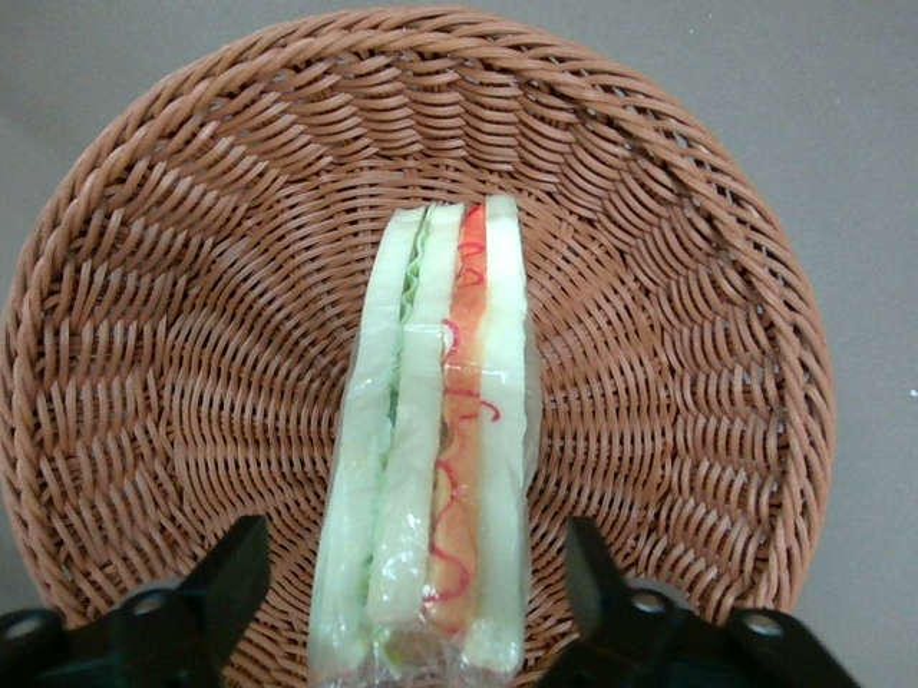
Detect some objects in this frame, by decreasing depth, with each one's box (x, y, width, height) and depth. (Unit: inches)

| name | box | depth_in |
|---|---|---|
| brown wicker basket | [0, 7, 833, 678] | 9.3 |
| wrapped sandwich | [308, 196, 233, 491] | 4.8 |

